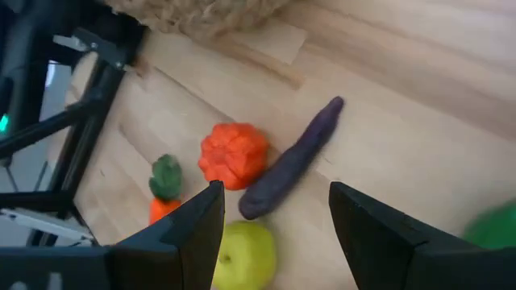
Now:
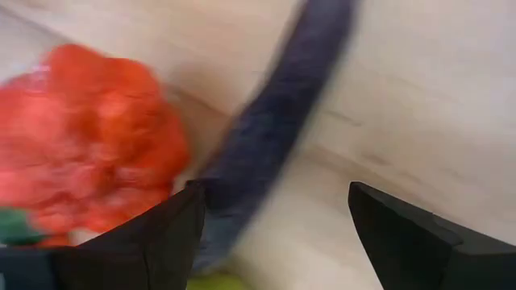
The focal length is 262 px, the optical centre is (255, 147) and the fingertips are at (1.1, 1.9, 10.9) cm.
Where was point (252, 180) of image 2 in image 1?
[287, 179]
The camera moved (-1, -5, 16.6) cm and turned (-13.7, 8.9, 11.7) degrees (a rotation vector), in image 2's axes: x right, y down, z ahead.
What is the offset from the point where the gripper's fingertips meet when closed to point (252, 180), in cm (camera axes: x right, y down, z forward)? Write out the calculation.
Match in image 1: (287, 179)
Lens distortion: small
Without the rotation = (287, 179) rotated by (13.7, -8.9, -11.7) degrees = (246, 113)
Parallax in y = 113 - 180 = -67 px
Pixels from centre = 113 - 147 = -34 px
Depth = (focal length · move down - pixels from centre · move ahead) / parallax = (262 · (-5) - (-34) · 16.6) / (-67) = (-1310 - (-564.4)) / (-67) = -745.6 / (-67) = 11.1 cm
Right of the camera = (x - centre x) · depth / focal length = (252 - 255) · 11.1 / 262 = -0.1 cm
Down from the camera = (y - centre y) · depth / focal length = (180 - 147) · 11.1 / 262 = 1.4 cm
Offset = (right, down, depth) - fingertips = (-0.1, 1.4, 11.1) - (1.1, 1.9, 10.9) = (-1.2, -0.5, 0.2) cm
Between the fingers? yes
